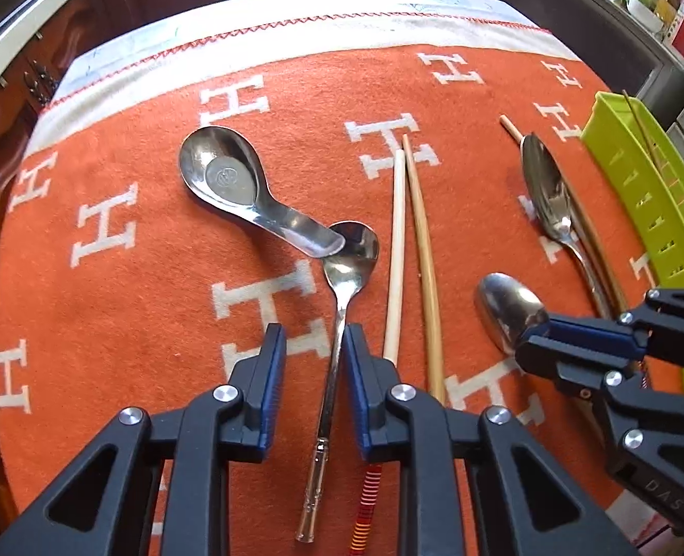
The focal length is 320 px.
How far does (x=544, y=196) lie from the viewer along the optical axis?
0.148 m

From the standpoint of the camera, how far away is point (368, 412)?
79mm

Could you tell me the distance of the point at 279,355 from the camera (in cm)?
10.4

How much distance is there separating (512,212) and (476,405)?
106mm

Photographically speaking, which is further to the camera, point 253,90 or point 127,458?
point 253,90

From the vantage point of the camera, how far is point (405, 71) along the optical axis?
7.84 inches

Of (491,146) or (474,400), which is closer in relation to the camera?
(474,400)

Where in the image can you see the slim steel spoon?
[351,252]

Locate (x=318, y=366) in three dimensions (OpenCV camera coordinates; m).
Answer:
(-0.009, 0.037, 0.128)

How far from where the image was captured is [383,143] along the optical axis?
170mm

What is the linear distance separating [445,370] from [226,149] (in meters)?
0.154

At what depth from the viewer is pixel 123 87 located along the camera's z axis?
184 millimetres

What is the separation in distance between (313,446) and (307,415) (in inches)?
0.54

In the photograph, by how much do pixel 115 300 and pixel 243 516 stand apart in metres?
0.118

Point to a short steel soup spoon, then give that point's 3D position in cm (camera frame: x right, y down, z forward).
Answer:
(224, 176), at (-6.1, -5.2, 15.0)

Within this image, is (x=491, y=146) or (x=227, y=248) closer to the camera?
(x=227, y=248)

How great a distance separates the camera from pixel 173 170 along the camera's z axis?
0.156 m

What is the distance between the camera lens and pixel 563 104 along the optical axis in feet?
0.696

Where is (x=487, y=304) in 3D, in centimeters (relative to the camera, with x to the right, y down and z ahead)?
(6.8, 1.3, 13.7)
